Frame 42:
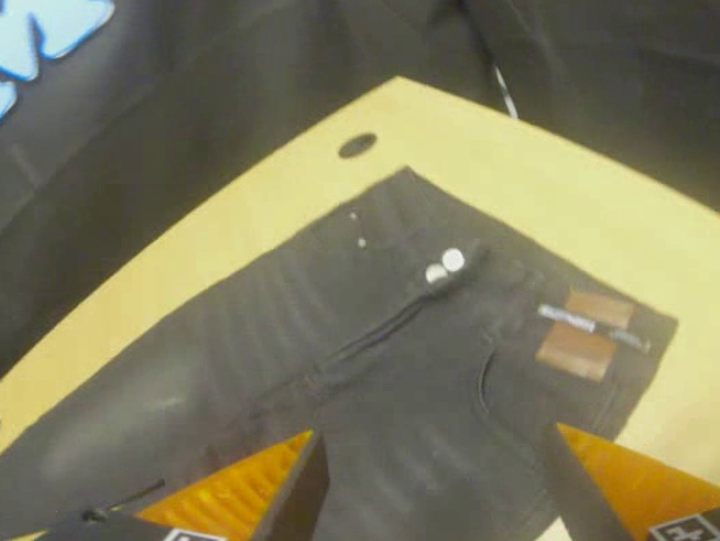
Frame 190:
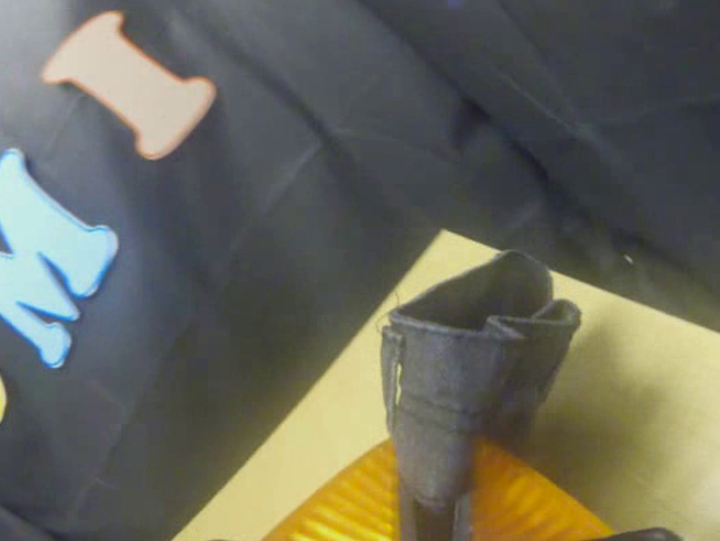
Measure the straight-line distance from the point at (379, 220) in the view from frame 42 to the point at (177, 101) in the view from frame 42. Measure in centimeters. Approximately 58.1 centimetres.
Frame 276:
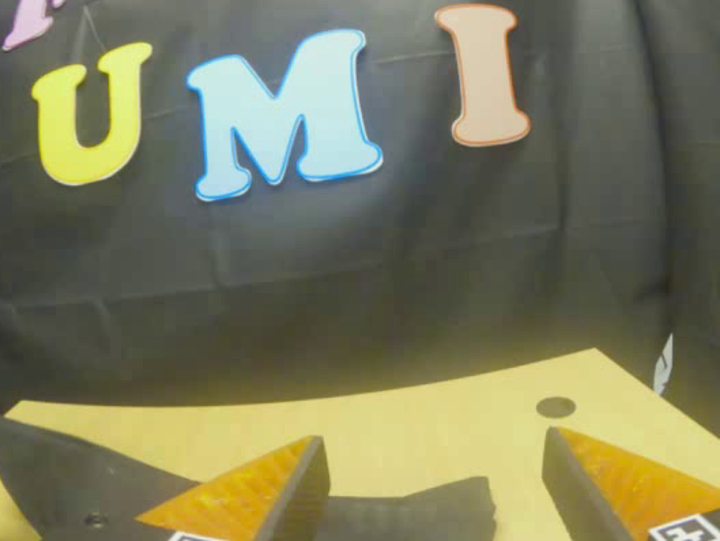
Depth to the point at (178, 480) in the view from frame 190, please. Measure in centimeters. Roughly 82.3 centimetres.
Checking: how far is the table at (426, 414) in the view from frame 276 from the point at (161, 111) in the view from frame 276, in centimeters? Looks like 80.3 centimetres.
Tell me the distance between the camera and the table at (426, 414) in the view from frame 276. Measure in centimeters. That's 64.4 centimetres.
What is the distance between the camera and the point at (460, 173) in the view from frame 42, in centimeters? Depth: 43.4 centimetres.
